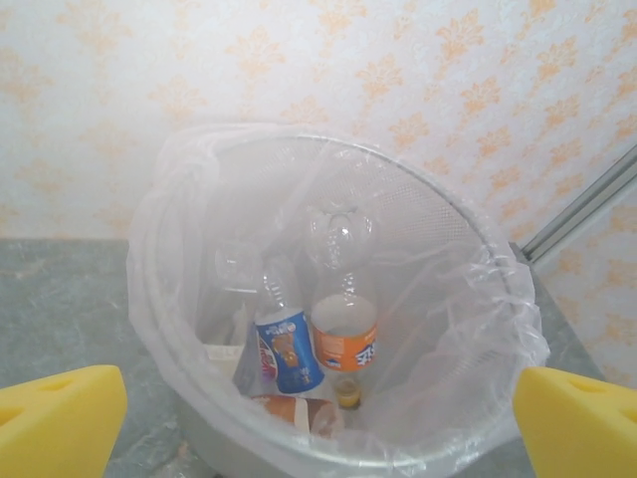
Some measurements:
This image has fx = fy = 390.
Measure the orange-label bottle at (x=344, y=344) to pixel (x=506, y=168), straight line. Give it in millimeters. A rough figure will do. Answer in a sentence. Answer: The real-world distance between the orange-label bottle at (x=344, y=344) and pixel (x=506, y=168) is approximately 410 mm.
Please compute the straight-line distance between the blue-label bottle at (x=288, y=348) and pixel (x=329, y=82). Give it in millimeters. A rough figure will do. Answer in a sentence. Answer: From the blue-label bottle at (x=288, y=348) to pixel (x=329, y=82) it is 290 mm.
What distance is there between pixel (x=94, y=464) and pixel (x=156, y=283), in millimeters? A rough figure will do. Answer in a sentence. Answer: Between pixel (x=94, y=464) and pixel (x=156, y=283), the distance is 133 mm.
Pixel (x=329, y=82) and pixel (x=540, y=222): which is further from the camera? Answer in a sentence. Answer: Between pixel (x=329, y=82) and pixel (x=540, y=222), the greater distance from the camera belongs to pixel (x=540, y=222).
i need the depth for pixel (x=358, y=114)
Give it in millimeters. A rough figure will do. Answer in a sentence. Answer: The distance between the lens and pixel (x=358, y=114) is 474 mm.
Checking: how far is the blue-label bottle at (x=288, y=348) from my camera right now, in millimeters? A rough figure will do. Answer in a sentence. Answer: In camera coordinates, the blue-label bottle at (x=288, y=348) has a depth of 395 mm.
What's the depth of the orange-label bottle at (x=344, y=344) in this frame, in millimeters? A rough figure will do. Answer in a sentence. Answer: Looking through the camera, the orange-label bottle at (x=344, y=344) is about 395 mm away.
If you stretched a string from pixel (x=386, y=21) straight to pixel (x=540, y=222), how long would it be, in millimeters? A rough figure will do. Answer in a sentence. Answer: A string stretched from pixel (x=386, y=21) to pixel (x=540, y=222) would measure 555 mm.
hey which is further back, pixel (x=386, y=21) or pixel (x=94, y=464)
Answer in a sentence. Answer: Between pixel (x=386, y=21) and pixel (x=94, y=464), the one lying at greater depth is pixel (x=386, y=21).
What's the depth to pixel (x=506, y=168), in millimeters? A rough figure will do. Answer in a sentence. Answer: In this image, the depth of pixel (x=506, y=168) is roughly 613 mm.
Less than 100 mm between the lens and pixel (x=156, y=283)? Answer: nope
